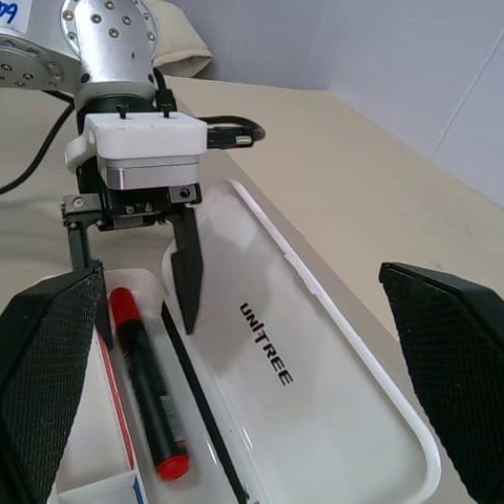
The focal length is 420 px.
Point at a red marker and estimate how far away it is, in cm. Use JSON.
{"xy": [163, 431], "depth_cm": 21.7}
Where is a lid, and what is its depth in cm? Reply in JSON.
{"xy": [318, 427], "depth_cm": 20.1}
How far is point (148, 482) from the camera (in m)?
0.208
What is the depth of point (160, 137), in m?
0.181
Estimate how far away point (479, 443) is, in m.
0.067
